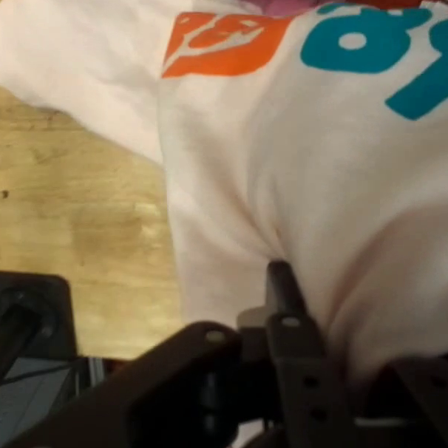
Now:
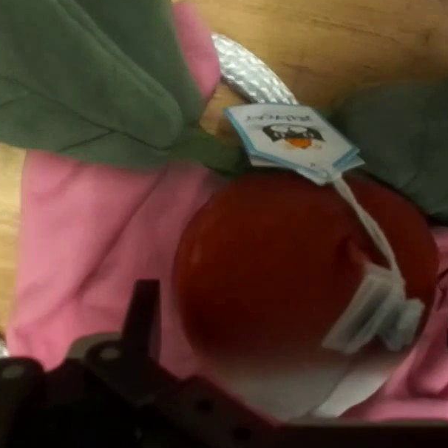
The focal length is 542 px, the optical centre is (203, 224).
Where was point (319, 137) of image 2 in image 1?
out of view
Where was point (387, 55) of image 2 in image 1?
out of view
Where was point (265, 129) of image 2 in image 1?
out of view
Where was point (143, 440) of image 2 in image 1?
on the gripper
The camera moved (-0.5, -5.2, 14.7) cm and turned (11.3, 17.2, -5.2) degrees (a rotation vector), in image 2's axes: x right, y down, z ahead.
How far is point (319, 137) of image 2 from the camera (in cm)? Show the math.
In image 1: out of view, so can't triangulate
Estimated depth ≈ 18.1 cm
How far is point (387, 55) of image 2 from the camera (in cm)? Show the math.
In image 1: out of view, so can't triangulate
Estimated depth ≈ 20.8 cm
